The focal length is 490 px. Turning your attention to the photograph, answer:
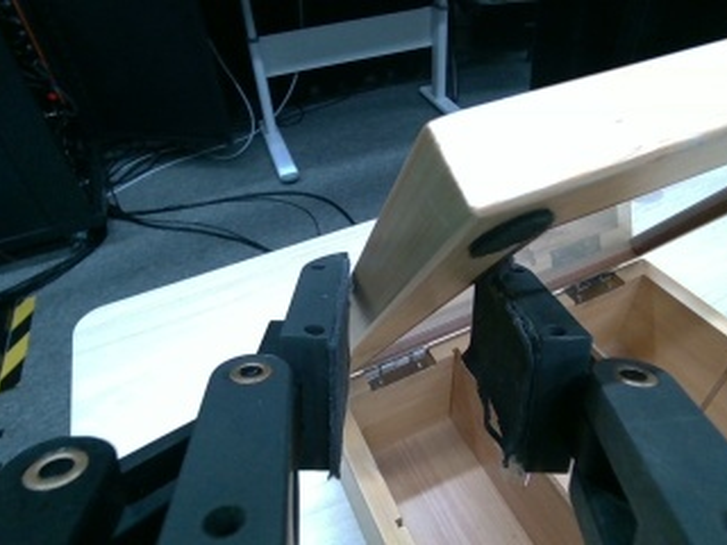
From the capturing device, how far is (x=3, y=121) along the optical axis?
1.31 metres

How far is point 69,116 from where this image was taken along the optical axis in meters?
1.77

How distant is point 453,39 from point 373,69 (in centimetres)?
52.6

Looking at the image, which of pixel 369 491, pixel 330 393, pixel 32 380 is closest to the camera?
pixel 330 393

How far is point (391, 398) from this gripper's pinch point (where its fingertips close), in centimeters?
17.5

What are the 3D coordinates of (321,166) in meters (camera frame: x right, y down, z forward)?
(-0.165, -0.418, 1.957)

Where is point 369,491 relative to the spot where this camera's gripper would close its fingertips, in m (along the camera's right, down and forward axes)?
(-0.009, 0.090, 0.105)

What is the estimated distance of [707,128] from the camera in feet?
0.22

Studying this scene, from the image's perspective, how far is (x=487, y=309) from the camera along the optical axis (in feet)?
0.31

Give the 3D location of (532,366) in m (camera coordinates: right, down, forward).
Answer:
(0.026, 0.014, 0.075)

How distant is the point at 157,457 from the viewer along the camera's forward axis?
6.7 cm

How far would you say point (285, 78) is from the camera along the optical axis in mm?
2199

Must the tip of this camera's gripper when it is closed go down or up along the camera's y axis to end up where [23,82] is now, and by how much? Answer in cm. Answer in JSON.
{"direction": "up", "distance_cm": 49.9}

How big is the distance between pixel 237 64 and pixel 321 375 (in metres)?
2.24

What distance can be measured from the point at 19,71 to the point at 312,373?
1.56 meters

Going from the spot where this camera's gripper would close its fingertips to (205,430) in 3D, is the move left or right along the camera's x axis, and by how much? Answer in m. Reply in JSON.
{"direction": "left", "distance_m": 0.030}

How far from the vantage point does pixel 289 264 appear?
1.524 feet

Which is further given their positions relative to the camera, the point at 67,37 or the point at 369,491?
the point at 67,37

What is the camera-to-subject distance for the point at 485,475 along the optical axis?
297 mm

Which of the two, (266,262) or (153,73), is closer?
(266,262)

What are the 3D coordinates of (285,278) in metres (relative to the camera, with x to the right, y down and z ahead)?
(-0.071, 0.005, 0.450)

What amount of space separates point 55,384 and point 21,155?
65.8 centimetres

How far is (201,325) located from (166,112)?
1.81 meters

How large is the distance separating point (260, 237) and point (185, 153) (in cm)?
75.6

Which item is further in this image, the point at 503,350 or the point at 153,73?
the point at 153,73

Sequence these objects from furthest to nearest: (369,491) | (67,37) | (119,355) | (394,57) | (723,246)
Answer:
1. (394,57)
2. (67,37)
3. (723,246)
4. (119,355)
5. (369,491)

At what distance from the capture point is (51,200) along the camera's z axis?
4.836ft
